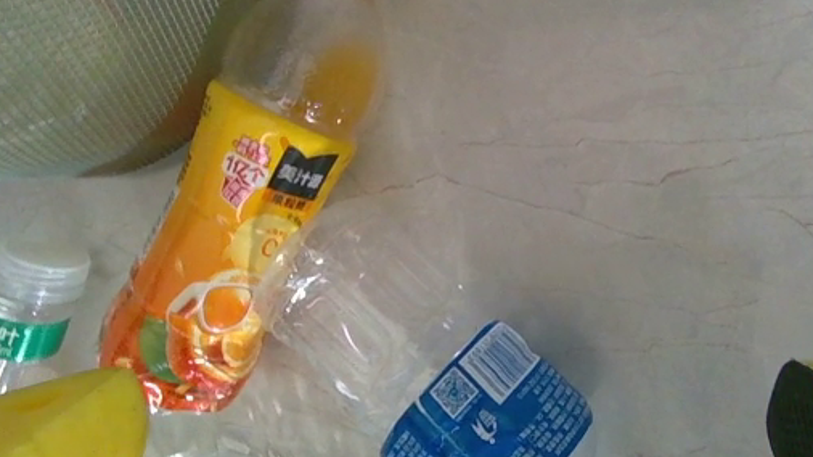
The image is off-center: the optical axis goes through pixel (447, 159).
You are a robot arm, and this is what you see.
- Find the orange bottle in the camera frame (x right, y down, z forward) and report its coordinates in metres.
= (-0.055, -0.025, 0.231)
